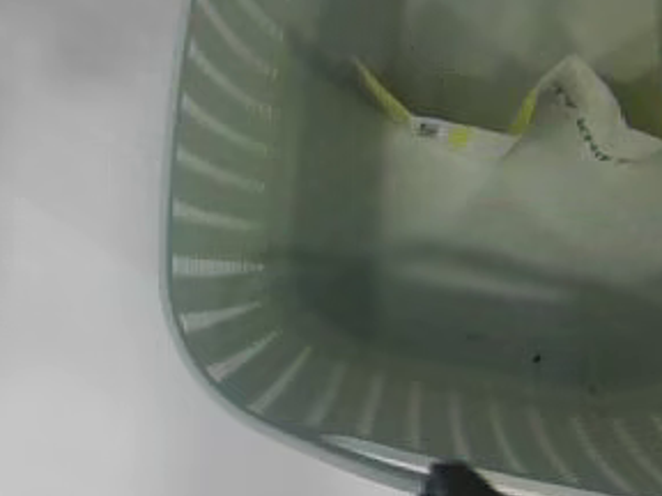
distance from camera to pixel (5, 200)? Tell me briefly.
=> The range from the camera to pixel (5, 200) is 31.8 centimetres.
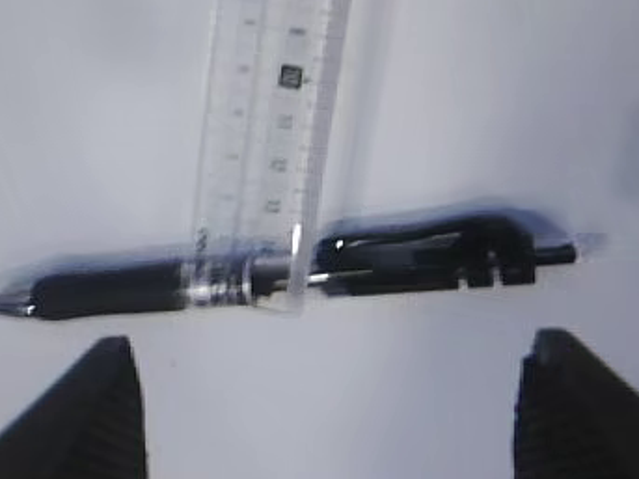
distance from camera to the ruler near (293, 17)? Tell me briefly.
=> The range from the camera to the ruler near (293, 17) is 20.2 centimetres.
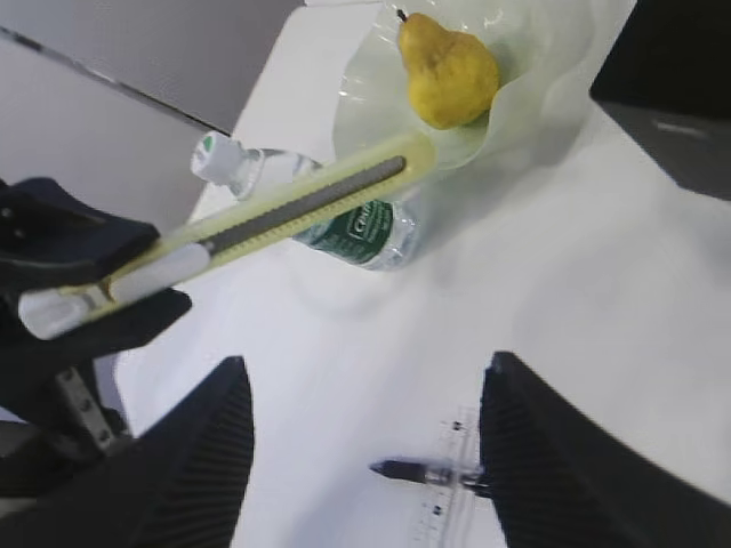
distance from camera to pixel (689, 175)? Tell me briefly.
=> The range from the camera to pixel (689, 175) is 27.8 centimetres.
